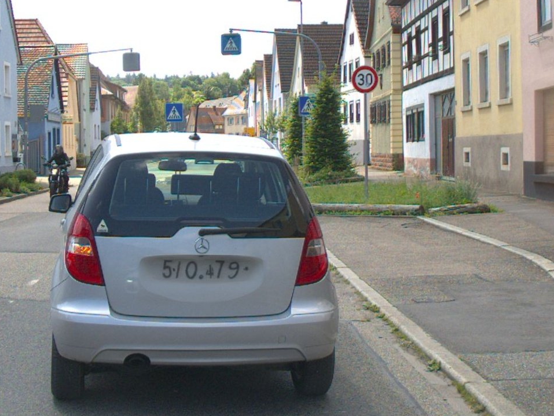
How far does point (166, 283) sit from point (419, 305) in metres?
4.28

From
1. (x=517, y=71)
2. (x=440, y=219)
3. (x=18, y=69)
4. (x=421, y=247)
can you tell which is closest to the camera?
(x=421, y=247)

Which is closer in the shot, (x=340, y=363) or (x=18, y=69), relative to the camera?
(x=340, y=363)

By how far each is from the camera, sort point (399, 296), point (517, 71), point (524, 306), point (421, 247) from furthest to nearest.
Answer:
1. point (517, 71)
2. point (421, 247)
3. point (399, 296)
4. point (524, 306)

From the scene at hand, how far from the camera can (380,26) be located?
48.0m

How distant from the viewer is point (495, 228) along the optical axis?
619 inches

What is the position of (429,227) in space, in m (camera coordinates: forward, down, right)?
(17.24, 0.33, 2.74)

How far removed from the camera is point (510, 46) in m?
24.5

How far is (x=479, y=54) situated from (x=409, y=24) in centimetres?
1128

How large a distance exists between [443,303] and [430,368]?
7.90 ft

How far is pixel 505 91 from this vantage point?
83.2 ft

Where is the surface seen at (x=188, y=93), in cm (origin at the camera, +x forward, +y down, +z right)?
(3879, -455, -369)

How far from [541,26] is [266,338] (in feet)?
57.4

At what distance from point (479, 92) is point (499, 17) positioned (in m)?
2.91

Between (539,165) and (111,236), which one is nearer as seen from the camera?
(111,236)

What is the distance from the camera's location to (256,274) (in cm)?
546

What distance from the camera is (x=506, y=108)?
81.6 feet

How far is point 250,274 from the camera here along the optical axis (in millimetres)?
5429

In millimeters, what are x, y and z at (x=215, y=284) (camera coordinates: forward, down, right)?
(5411, 418, -358)

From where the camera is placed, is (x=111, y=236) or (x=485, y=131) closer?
(x=111, y=236)

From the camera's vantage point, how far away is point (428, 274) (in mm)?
11053

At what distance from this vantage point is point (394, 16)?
4402 cm

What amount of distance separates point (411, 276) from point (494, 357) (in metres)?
4.14
